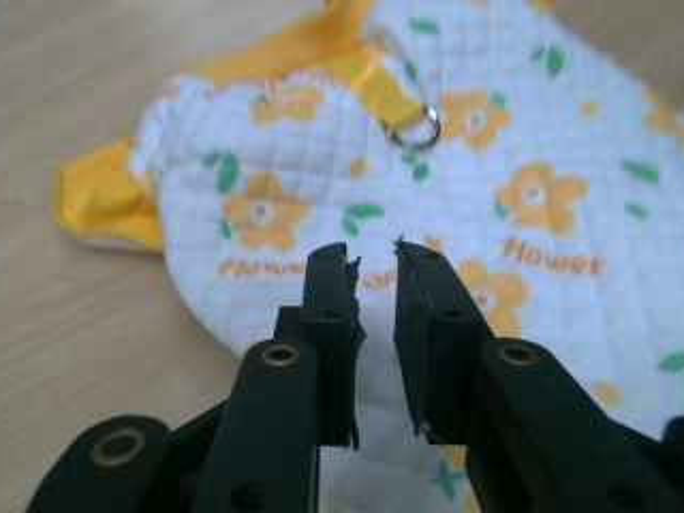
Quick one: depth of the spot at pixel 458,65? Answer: The depth is 0.194 m.
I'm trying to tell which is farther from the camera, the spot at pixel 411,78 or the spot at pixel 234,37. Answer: The spot at pixel 234,37 is the more distant one.
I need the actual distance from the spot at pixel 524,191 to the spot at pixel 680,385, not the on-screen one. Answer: Around 0.073 m, point to point.
